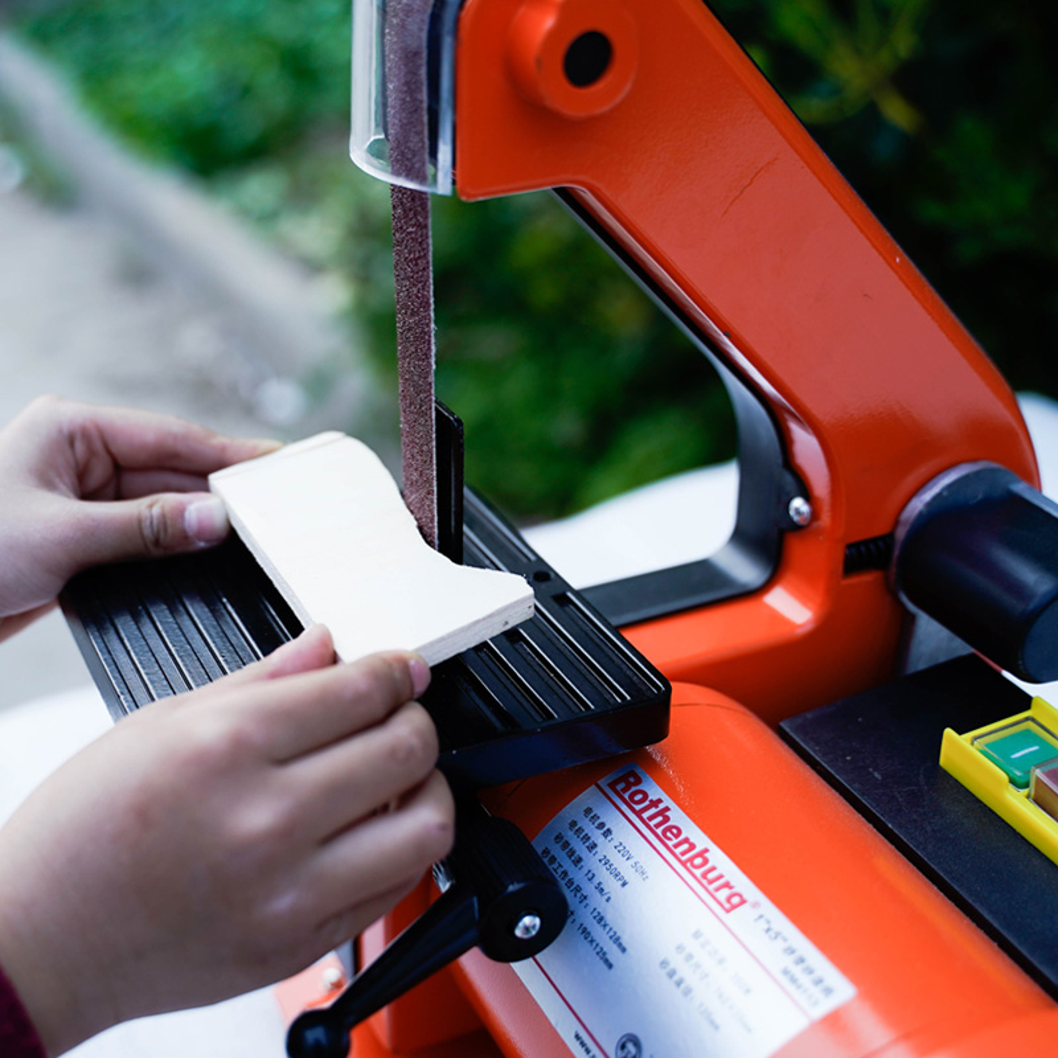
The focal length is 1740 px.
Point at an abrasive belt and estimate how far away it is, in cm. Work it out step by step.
Position in the image: (415, 357)
Opposite edges: (407, 188), (431, 545)
Apparent span = sqrt((431 - 407)^2 + (545 - 188)^2) = 358 px
Real span ≈ 11.9 cm
Depth = focal length * real span / apparent span = 1740 * 11.9 / 358 = 57.8 cm
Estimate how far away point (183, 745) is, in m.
0.51
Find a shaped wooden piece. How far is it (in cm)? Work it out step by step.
Position in the image: (360, 554)
Opposite edges: (228, 467), (489, 636)
Apparent span = sqrt((489 - 228)^2 + (636 - 467)^2) = 311 px
Real span ≈ 10.7 cm
Depth = focal length * real span / apparent span = 1740 * 10.7 / 311 = 59.9 cm
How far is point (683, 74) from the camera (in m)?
0.57
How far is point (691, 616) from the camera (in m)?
0.68
